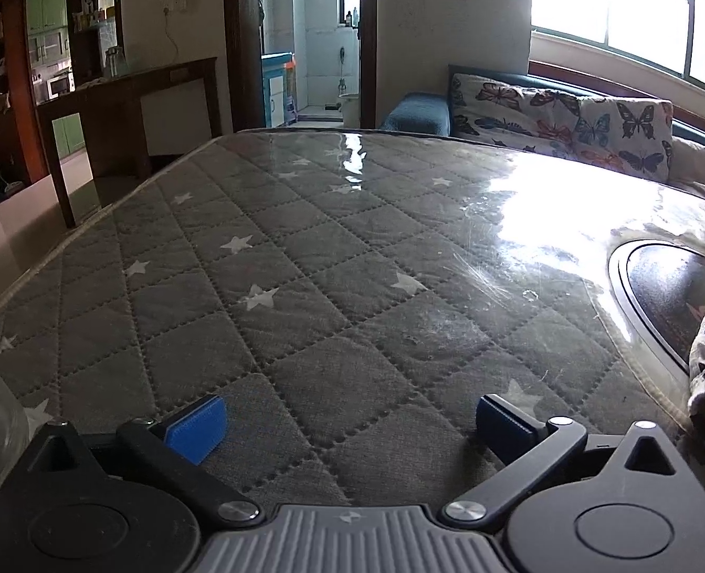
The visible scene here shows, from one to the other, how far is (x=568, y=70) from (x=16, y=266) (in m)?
3.32

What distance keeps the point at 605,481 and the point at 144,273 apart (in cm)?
29.3

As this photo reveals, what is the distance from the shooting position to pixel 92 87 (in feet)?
4.81

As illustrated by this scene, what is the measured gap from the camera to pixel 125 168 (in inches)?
97.42

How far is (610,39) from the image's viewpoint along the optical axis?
6.180ft

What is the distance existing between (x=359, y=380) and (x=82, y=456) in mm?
135

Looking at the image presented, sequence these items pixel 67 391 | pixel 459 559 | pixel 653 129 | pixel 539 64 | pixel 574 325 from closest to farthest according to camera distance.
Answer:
pixel 459 559 < pixel 67 391 < pixel 574 325 < pixel 653 129 < pixel 539 64

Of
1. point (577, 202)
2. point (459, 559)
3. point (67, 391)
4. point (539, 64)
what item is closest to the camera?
point (459, 559)

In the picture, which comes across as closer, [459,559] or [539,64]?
[459,559]

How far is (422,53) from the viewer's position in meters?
1.76

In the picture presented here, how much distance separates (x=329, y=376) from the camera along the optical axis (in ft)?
0.61

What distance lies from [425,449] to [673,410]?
0.15m

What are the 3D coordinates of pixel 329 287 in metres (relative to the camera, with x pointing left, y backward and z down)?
(0.014, -0.245, 0.000)

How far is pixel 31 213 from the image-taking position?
220.7cm

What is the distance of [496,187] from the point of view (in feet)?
1.27

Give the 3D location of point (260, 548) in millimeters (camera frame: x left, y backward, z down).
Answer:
(14, -49, 40)

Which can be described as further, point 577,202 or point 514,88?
point 514,88

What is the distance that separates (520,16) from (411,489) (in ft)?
7.13

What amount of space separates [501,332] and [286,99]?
3.67 meters

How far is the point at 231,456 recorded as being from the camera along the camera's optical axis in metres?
0.15

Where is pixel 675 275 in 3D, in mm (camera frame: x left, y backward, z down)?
(-290, -263, -14)

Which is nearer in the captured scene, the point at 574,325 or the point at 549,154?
the point at 574,325

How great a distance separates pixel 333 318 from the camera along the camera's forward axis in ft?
0.73
